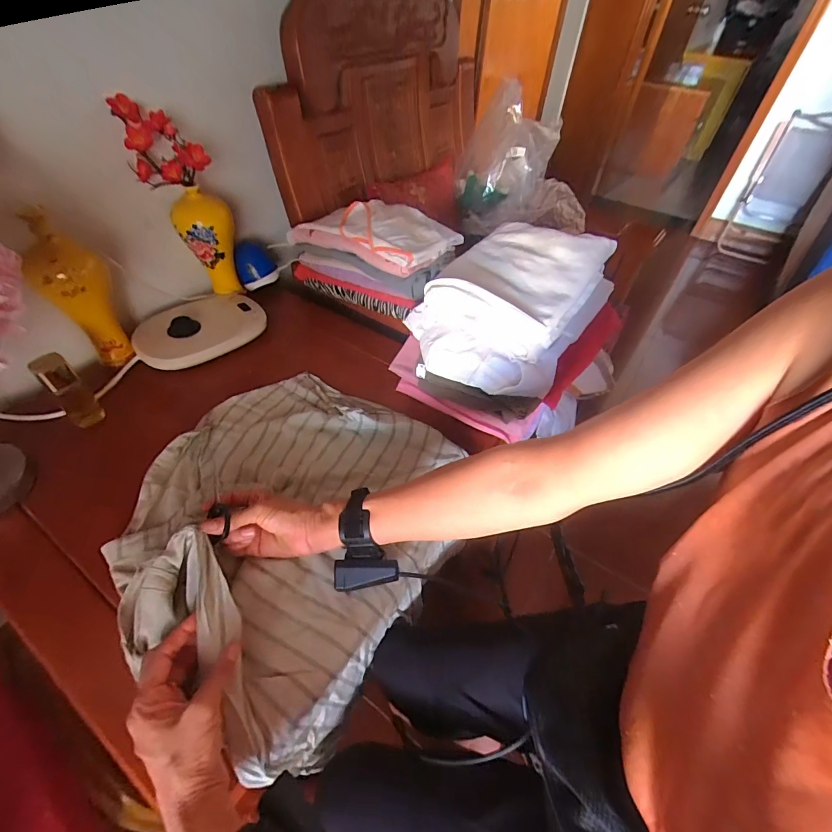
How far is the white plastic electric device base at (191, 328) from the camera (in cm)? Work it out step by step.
Endpoints: (135, 354), (262, 307)
True size ≈ 24.8 cm
Apparent size = √((262 - 135)² + (354 - 307)²) = 135 px
Focal length ≈ 410 px
Distance = focal length × true size / apparent size = 410 × 24.8 / 135 = 75.3 cm
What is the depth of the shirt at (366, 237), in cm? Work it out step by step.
Endpoints: (288, 235), (462, 241)
True size ≈ 32.3 cm
Apparent size = √((462 - 288)² + (241 - 235)²) = 174 px
Distance = focal length × true size / apparent size = 410 × 32.3 / 174 = 76.1 cm
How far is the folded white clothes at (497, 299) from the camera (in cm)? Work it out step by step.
Endpoints: (409, 312), (598, 312)
True size ≈ 28.9 cm
Apparent size = 598 - 409 = 189 px
Distance = focal length × true size / apparent size = 410 × 28.9 / 189 = 62.7 cm
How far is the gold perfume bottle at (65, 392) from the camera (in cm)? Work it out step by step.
Endpoints: (40, 356), (95, 424)
True size ≈ 12.6 cm
Apparent size = √((95 - 40)² + (424 - 356)²) = 87 px
Distance = focal length × true size / apparent size = 410 × 12.6 / 87 = 59.4 cm
